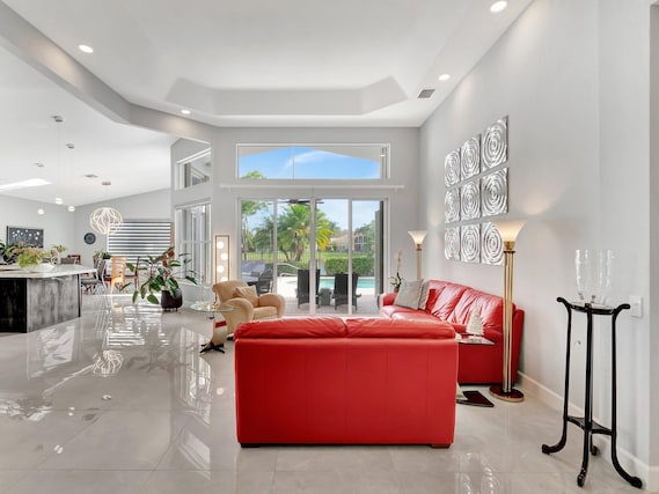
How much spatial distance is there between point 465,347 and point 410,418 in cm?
134

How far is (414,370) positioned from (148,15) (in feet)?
14.3

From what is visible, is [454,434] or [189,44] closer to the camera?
[454,434]

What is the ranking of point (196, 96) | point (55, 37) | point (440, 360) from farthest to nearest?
1. point (196, 96)
2. point (55, 37)
3. point (440, 360)

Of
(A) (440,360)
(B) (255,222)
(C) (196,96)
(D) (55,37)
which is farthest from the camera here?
(B) (255,222)

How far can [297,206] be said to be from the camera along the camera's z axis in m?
6.58

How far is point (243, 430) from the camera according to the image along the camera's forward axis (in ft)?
7.36

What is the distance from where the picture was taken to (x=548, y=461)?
88.2 inches

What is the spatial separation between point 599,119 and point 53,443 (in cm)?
432

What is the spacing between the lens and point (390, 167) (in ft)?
21.7

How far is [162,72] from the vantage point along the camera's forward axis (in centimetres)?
485

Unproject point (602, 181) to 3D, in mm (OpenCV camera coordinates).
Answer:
(1799, -436, 2385)

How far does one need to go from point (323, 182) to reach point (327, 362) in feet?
15.5

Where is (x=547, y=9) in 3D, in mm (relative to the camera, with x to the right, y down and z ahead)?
(1897, -2077, 3137)

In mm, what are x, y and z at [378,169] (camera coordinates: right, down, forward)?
(914, -1479, 6694)

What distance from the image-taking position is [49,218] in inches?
442

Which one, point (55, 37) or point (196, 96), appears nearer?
point (55, 37)

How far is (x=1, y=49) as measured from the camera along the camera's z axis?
3.65m

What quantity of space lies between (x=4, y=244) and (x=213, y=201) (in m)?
7.72

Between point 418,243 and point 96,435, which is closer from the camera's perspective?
point 96,435

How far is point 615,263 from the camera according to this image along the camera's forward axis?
7.23ft

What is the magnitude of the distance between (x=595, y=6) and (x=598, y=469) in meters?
3.13

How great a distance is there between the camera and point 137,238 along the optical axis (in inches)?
476
